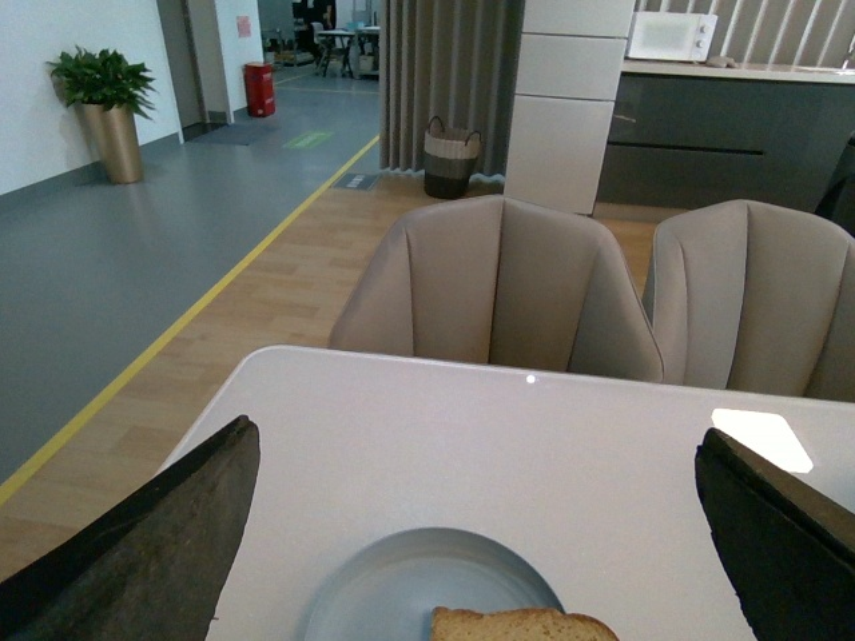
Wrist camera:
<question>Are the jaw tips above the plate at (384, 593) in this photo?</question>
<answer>Yes.</answer>
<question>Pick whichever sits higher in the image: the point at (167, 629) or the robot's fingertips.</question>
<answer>The robot's fingertips are higher in the image.</answer>
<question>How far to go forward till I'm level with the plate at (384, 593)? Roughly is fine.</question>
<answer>I'd say 8 inches.</answer>
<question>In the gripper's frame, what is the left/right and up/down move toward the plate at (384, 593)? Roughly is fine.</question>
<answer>The gripper should go 2 inches left and 14 inches down.</answer>
